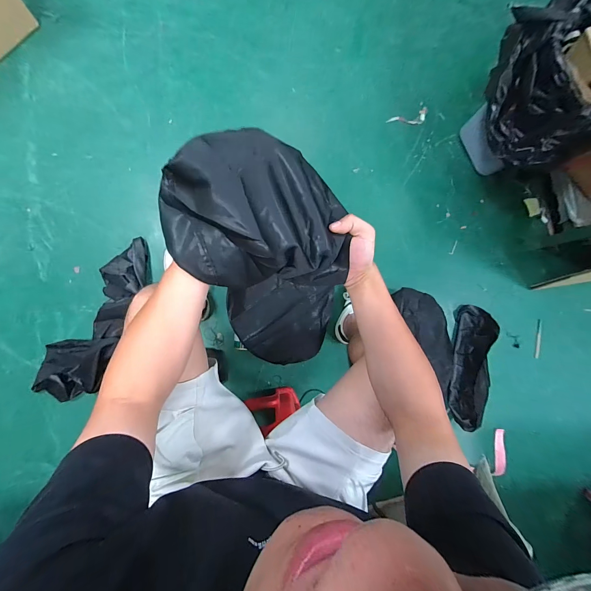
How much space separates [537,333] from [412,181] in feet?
2.472

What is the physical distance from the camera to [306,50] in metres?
1.050

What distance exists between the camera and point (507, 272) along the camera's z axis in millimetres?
1095

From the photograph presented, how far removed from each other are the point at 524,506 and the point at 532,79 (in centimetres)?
146.6

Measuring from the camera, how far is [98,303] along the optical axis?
905 millimetres

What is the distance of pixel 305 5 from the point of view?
3.583 feet

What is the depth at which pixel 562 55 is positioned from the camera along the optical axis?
75.1 centimetres

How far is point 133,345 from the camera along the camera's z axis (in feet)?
1.254

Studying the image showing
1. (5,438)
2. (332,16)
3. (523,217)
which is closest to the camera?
(5,438)

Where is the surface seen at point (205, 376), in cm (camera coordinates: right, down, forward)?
(-16.3, 14.7, 51.3)

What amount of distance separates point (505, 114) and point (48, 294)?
1.544 m

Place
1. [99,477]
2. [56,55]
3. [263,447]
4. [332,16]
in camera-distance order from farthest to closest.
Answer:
[332,16], [56,55], [263,447], [99,477]

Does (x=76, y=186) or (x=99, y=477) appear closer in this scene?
(x=99, y=477)

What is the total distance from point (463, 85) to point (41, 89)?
60.65 inches

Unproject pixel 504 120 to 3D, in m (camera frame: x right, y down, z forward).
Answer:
(0.660, -0.551, 0.894)

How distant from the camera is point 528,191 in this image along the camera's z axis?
3.830 ft

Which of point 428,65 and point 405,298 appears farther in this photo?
point 428,65

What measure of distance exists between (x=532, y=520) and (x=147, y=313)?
1.546 m

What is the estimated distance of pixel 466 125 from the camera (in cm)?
106.9

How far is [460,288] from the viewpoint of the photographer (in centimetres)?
106.1

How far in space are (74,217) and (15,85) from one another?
1.539ft

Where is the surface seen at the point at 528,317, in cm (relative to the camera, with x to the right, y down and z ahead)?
(87.4, 8.2, 106.5)

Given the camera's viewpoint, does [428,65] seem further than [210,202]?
Yes
